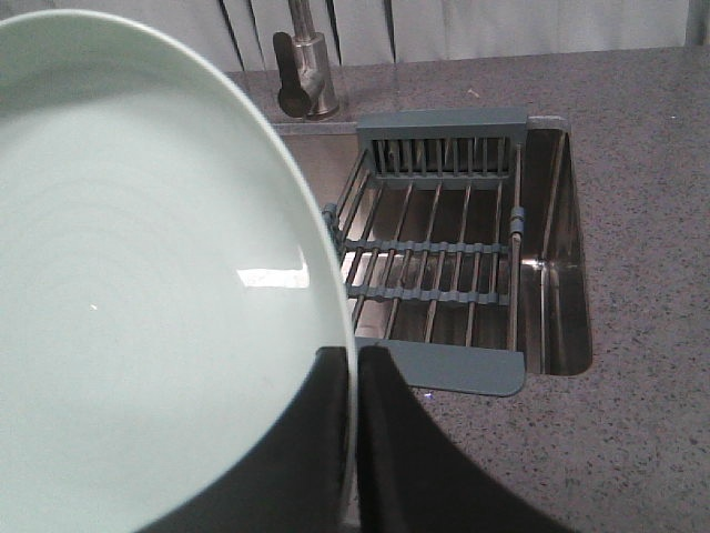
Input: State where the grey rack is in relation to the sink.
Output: The grey rack is set across the top of the sink.
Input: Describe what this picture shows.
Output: A white plate is held up close to the camera in front of a speckled kitchen counter with a metal sink, a grey rack and a faucet.
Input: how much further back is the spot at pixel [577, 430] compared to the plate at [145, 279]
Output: approx. 15.2 cm
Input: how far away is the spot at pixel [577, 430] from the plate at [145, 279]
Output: approx. 26.0 cm
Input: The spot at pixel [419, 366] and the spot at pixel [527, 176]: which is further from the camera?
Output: the spot at pixel [527, 176]
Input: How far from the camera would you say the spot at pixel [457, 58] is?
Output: approx. 76.1 cm
